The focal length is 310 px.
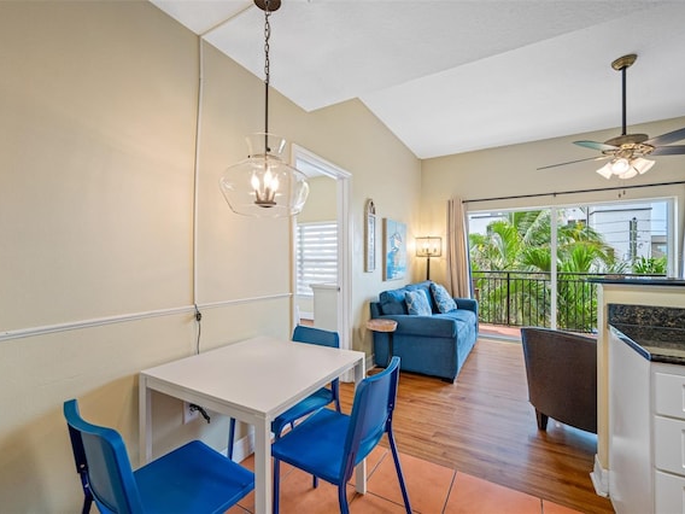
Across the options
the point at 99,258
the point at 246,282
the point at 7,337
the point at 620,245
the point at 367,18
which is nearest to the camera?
the point at 7,337

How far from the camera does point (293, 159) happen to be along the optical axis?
2.48 m

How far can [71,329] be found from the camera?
4.26ft

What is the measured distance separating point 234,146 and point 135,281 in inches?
40.5

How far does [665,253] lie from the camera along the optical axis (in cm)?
411

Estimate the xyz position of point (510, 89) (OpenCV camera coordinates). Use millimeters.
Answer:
(1710, -1705, 3219)

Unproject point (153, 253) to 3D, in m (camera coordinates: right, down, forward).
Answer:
(-0.99, -0.02, 1.60)

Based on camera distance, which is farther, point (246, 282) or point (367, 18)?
point (246, 282)

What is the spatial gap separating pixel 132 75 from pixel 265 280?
4.60 ft

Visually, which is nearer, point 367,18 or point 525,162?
point 367,18

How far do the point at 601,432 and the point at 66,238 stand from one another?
9.54 feet

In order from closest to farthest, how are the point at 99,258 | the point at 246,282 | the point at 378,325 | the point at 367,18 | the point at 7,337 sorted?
the point at 7,337 → the point at 99,258 → the point at 367,18 → the point at 246,282 → the point at 378,325

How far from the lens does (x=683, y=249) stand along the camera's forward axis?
389 centimetres

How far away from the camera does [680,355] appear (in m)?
1.18

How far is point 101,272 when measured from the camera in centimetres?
140

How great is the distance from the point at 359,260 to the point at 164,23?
8.27ft

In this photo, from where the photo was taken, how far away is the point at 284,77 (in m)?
2.13

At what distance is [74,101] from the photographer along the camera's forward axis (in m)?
1.31

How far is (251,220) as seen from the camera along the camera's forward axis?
7.04ft

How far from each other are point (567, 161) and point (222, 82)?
15.3ft

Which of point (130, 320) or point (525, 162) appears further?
point (525, 162)

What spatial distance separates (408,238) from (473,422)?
9.52ft

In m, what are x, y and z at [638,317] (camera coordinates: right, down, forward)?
(1.48, 0.30, 1.60)
